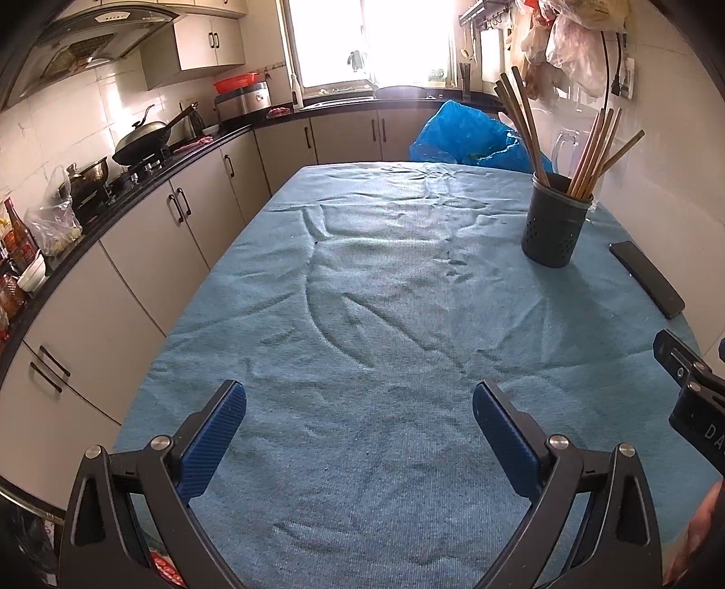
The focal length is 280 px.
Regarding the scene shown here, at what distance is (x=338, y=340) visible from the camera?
0.245m

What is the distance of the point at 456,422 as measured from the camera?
0.182 meters

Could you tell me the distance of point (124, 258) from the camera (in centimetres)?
66.0

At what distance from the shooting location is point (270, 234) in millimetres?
388

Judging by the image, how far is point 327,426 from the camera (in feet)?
0.620

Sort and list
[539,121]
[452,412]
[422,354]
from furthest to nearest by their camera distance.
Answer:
[539,121] → [422,354] → [452,412]

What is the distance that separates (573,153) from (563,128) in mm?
489

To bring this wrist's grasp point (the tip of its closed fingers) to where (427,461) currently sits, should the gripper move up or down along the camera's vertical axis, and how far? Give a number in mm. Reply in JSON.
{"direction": "down", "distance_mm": 73}

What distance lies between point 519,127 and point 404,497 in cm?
37.1

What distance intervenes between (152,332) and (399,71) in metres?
2.143

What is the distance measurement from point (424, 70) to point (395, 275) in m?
1.987

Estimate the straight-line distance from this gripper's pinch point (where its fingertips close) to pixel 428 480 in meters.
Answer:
0.098

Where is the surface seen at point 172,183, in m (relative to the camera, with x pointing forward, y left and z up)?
(0.832, 0.731, 0.468)

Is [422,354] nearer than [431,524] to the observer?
No

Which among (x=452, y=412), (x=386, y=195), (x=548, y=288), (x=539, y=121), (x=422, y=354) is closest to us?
(x=452, y=412)

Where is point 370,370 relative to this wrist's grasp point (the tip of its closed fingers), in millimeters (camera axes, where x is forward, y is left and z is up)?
(92, -9, -20)

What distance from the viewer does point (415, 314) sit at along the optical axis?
10.23 inches

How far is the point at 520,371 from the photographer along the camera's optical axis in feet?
0.667

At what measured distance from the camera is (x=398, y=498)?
0.147 m

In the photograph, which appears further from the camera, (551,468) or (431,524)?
(431,524)

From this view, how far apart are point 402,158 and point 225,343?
4.787 feet

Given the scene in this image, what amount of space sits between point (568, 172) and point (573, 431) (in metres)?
0.544

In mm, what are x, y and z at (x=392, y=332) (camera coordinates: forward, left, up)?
(247, -29, -26)

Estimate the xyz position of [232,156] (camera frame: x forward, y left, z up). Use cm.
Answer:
(119.3, 66.1, 75.8)

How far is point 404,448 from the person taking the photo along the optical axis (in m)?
0.173

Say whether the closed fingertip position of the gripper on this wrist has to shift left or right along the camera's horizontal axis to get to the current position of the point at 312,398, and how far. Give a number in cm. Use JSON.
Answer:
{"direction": "left", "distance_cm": 3.7}

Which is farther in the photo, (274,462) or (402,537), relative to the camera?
(274,462)
